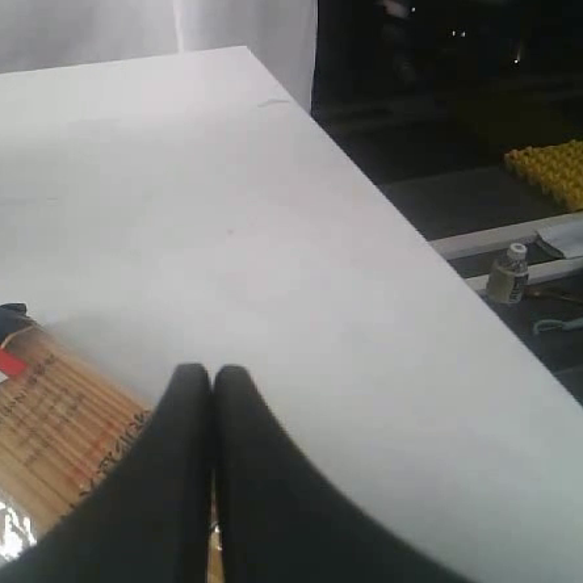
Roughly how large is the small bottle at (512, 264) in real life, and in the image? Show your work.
True size ≈ 9.8 cm
Opposite edges: (500, 302), (520, 243)
Size in pixels = √((520 − 500)² + (302 − 243)²) = 62 px
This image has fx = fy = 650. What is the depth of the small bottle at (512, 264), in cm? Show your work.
Depth = focal length × true size / size in pixels = 650 × 9.8 / 62 = 102.7 cm
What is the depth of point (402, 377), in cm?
35.1
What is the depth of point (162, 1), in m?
0.728
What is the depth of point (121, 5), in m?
0.724
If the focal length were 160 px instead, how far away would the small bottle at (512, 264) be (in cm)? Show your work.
Depth = focal length × true size / size in pixels = 160 × 9.8 / 62 = 25.3 cm
